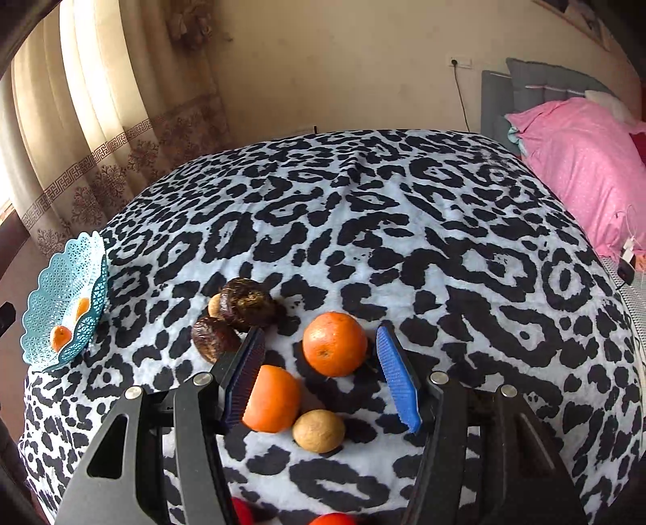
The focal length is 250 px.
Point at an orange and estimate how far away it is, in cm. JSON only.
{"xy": [335, 341], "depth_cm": 13.0}
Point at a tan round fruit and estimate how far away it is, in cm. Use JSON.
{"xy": [319, 431], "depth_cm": 10.7}
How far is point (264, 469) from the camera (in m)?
0.109
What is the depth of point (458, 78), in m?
1.008
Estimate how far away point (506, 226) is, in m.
0.198
